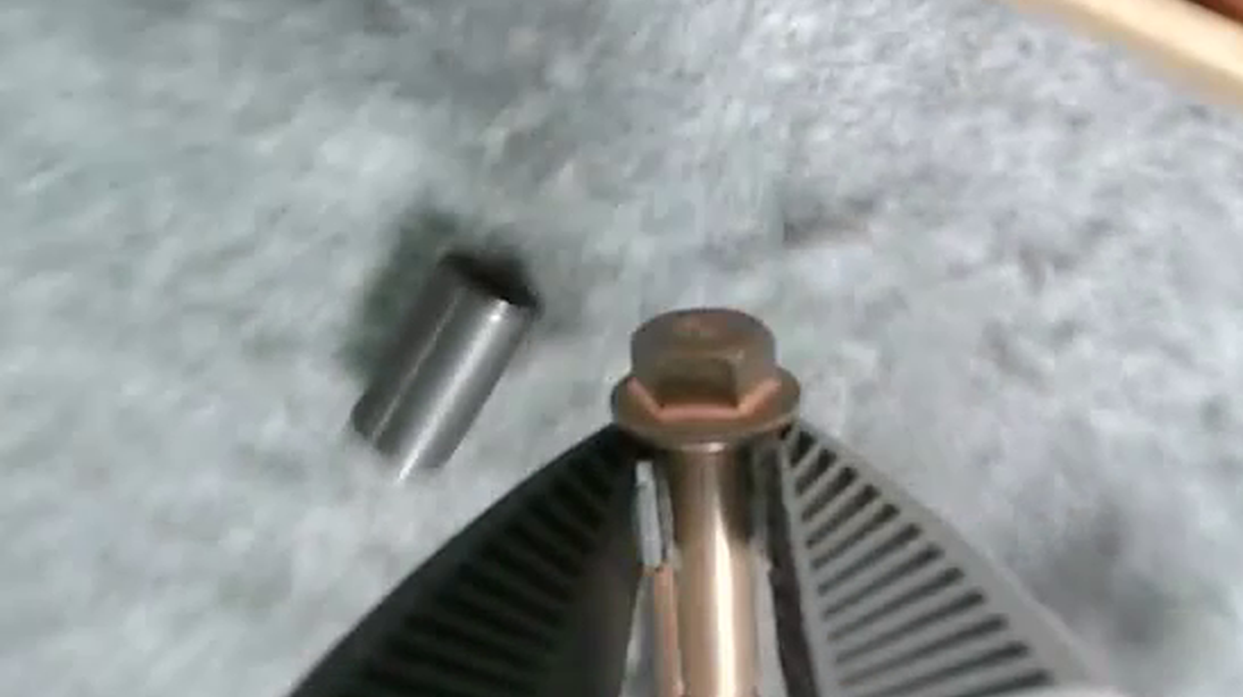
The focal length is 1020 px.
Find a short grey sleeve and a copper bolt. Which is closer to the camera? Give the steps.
Short grey sleeve: at (446, 362), depth ≈ 15.7 cm
Copper bolt: at (705, 423), depth ≈ 11.8 cm
Compare the depths: 11.8 < 15.7
Closer: copper bolt
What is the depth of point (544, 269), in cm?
16.7
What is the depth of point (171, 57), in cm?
15.3
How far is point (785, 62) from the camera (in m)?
0.157
